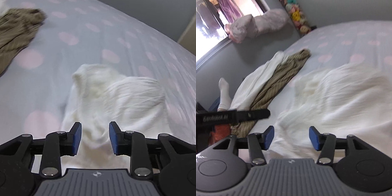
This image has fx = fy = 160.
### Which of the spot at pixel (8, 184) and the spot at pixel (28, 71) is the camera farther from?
the spot at pixel (28, 71)

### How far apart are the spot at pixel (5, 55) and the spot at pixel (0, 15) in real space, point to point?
18.8 cm

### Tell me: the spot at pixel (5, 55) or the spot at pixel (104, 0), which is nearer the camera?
the spot at pixel (5, 55)

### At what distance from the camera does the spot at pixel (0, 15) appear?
36.1 cm

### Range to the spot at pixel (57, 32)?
49.2 cm

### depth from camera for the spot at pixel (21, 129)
23.9 cm

